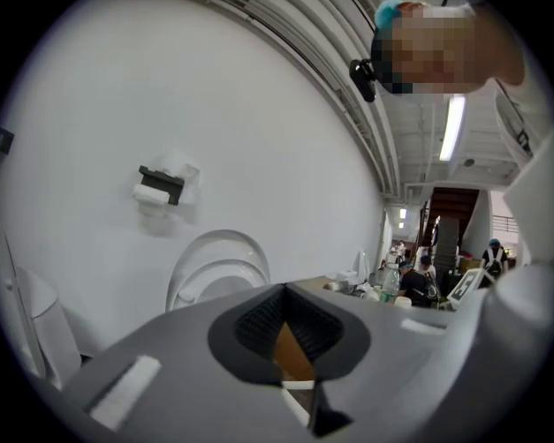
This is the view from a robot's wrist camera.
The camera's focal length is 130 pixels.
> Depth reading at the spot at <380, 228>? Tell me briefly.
The spot at <380, 228> sits about 301cm away.
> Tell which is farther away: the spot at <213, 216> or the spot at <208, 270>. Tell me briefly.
The spot at <213, 216> is the more distant one.
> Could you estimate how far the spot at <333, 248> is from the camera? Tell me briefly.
It's about 130cm away.
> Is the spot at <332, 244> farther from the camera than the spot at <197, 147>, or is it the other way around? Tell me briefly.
The spot at <332, 244> is more distant.
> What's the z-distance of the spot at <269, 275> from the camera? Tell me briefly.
Depth: 47cm.
